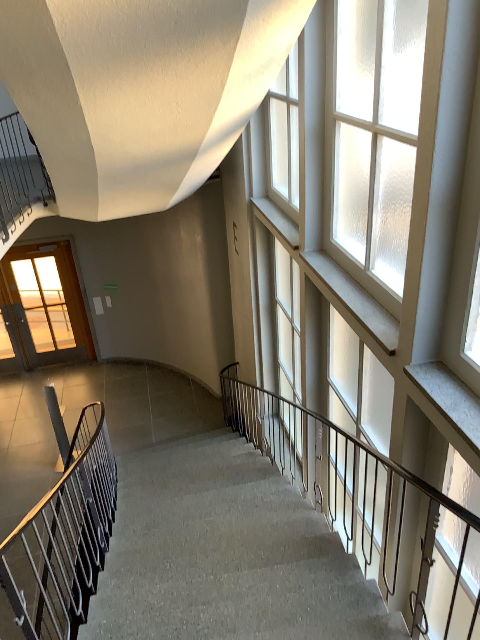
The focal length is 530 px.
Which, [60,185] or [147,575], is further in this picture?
[60,185]

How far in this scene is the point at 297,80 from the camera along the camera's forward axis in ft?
13.8

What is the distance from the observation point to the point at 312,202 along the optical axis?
401 centimetres

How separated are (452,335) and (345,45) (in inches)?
77.9

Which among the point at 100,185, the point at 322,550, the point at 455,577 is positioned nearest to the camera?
the point at 455,577

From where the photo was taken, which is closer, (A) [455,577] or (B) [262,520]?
(A) [455,577]

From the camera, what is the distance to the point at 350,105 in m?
3.33

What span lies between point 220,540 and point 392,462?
1.52 meters

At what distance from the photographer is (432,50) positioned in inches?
81.6

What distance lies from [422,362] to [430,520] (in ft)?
3.19

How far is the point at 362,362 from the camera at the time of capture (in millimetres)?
3711

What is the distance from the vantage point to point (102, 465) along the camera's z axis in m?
4.29

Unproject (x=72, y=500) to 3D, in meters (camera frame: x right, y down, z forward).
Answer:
(-0.99, 1.11, 3.17)

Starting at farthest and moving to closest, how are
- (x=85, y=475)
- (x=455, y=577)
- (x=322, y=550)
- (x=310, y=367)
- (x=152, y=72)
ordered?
1. (x=310, y=367)
2. (x=85, y=475)
3. (x=322, y=550)
4. (x=152, y=72)
5. (x=455, y=577)

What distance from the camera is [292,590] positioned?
3.03 metres

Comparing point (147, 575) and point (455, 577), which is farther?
point (147, 575)

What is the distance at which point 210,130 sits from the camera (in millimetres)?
3562

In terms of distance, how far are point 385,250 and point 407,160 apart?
0.62 m

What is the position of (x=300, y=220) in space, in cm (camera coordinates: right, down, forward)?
(51, -78, 445)

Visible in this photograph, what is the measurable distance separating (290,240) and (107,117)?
7.07ft

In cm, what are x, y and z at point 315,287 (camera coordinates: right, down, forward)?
(61, -20, 426)

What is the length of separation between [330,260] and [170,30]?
2.10 meters

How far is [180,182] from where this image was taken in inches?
188
